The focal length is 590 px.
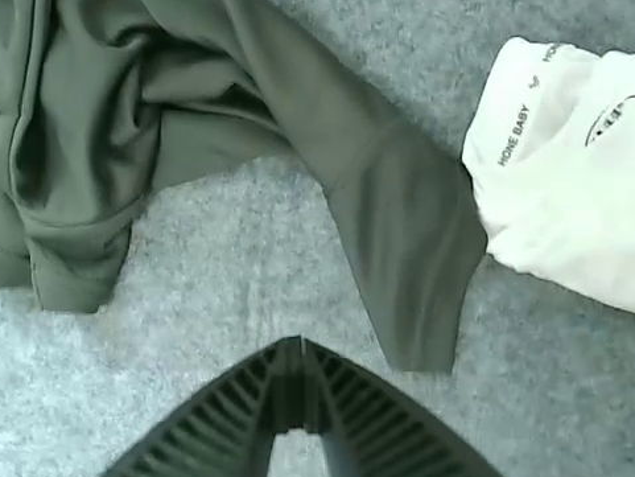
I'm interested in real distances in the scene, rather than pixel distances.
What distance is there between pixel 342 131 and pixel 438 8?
0.082 metres

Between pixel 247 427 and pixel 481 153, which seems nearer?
pixel 247 427

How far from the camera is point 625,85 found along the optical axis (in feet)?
0.789

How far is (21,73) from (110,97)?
4.1 cm

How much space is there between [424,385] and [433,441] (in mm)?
183

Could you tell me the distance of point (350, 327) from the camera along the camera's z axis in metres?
0.279

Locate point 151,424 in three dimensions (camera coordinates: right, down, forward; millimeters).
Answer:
(-81, 90, 290)

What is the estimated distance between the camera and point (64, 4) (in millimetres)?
260

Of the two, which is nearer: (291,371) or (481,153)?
(291,371)

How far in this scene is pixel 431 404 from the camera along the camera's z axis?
27.3 cm

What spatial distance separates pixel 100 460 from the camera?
29.3 cm

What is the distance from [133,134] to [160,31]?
47mm

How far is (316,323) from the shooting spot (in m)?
0.282

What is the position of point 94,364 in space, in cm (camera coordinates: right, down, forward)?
(-10.9, 6.2, 29.5)

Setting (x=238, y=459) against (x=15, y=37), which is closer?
(x=238, y=459)

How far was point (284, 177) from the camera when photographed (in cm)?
28.6

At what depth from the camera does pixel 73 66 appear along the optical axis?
257mm

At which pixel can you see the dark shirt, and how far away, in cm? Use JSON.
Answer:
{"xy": [115, 93], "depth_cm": 25.8}
